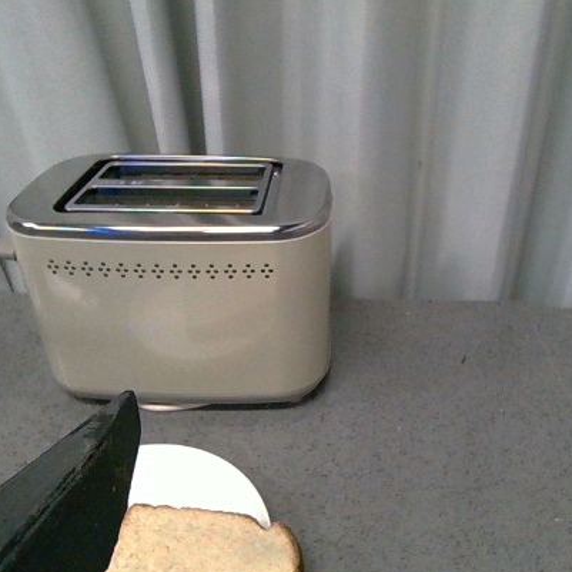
The off-center distance of the bread from the gripper centerline is 9.2 centimetres to the left.
Moving straight along its axis, the tool tip reaches the level of the bread after 14.2 centimetres.
